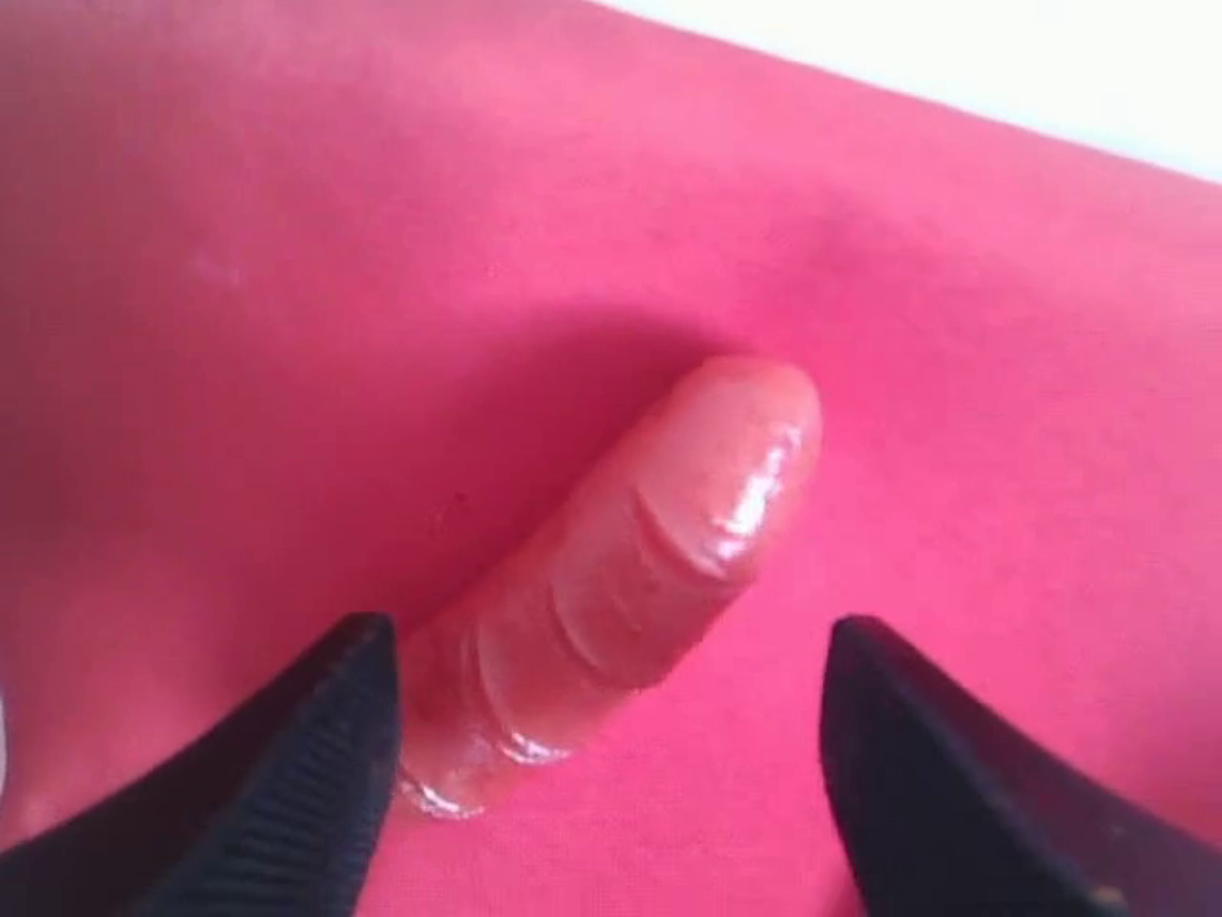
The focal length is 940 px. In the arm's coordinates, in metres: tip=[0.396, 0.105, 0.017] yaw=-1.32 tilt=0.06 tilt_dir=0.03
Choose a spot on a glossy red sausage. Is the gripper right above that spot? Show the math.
Glossy red sausage: at (650, 554)
Going straight down, the gripper lands at: (618, 673)
Offset right in the image ≈ 0.003 m
Offset up in the image ≈ 0.017 m
Image right, in the arm's axes = (cos(yaw), sin(yaw)) = (cos(-1.32), sin(-1.32)) = (0.248, -0.969)
Image up, in the arm's axes = (-sin(yaw), cos(yaw)) = (0.969, 0.248)
Move = offset right × image right + offset up × image up = 0.003 × (0.248, -0.969) + 0.017 × (0.969, 0.248) = (0.017, 0.001) m
Goal = tip + move = (0.396, 0.105) + (0.017, 0.001) = (0.413, 0.106) m
Length of the move = √(0.017² + 0.001²) = 0.017 m
Lined up (within 0.02 m)? 0.017 < 0.02, so yes
